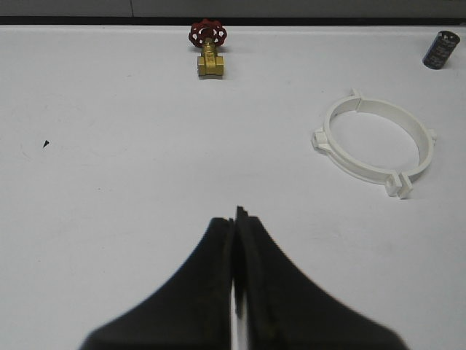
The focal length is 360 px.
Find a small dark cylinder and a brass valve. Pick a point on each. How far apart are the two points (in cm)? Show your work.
Small dark cylinder: pixel (447, 40), depth ≈ 48.6 cm
Brass valve: pixel (207, 34), depth ≈ 49.3 cm
Difference across the image ≈ 32.4 cm
Depth difference = 49.3 - 48.6 = 0.7 cm
Total distance = √(difference across the image² + depth difference²) = √(32.4² + 0.7²) = 32.4 cm
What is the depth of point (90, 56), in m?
0.49
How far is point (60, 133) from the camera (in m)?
0.41
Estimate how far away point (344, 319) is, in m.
0.07
